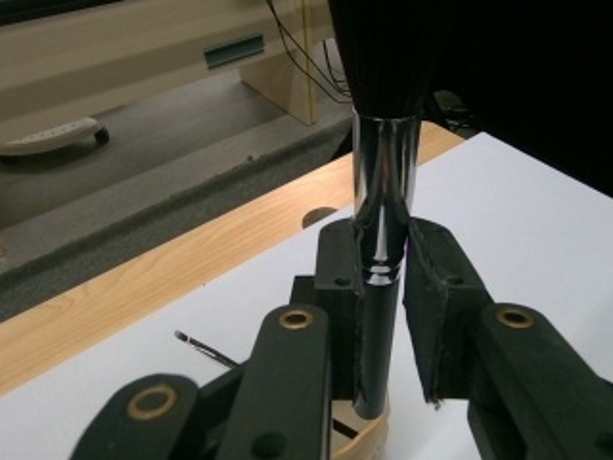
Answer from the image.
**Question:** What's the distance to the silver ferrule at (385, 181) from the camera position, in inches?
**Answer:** 3.1 inches.

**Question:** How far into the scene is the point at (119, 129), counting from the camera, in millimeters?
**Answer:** 1855 millimeters.

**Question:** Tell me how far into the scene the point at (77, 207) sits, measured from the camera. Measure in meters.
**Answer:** 1.502 meters.

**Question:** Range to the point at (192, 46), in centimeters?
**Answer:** 131.3 centimeters.

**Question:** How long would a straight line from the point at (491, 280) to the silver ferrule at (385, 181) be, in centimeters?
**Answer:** 32.1 centimeters.

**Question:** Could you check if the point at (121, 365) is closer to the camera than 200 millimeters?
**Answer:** Nope.

